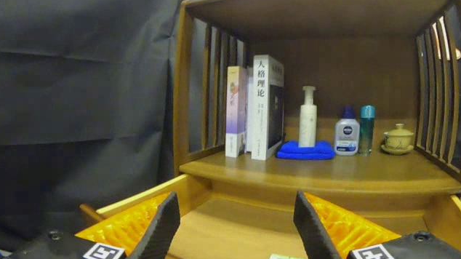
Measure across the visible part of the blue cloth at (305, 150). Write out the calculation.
True size ~ 13.0 cm
Endpoints: (278, 150), (333, 150)
Apparent size = 333 - 278 = 55 px
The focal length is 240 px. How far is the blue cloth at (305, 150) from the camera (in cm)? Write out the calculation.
Distance from the camera = focal length * true size / apparent size = 240 * 13.0 / 55 = 56.7 cm
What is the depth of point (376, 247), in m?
0.064
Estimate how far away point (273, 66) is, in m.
0.567
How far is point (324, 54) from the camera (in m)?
0.689
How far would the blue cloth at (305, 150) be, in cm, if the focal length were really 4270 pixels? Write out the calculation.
Distance from the camera = focal length * true size / apparent size = 4270 * 13.0 / 55 = 1009.3 cm
